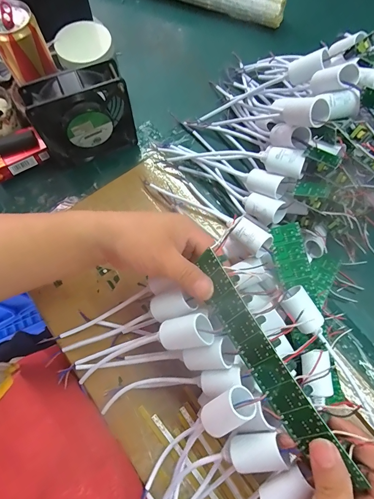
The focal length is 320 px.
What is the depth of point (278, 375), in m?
0.255
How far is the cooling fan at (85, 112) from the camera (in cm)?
42.4
